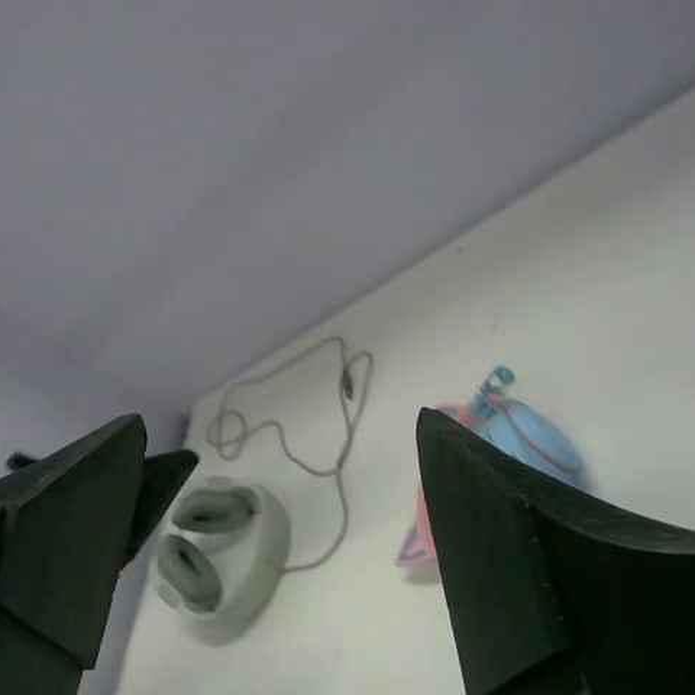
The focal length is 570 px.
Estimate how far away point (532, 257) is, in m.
0.66
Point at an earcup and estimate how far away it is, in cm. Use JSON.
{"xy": [207, 510], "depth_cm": 75.9}
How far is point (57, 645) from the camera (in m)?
0.10
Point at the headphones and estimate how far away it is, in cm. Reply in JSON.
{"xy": [217, 575], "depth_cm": 77.4}
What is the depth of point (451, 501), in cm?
12.0
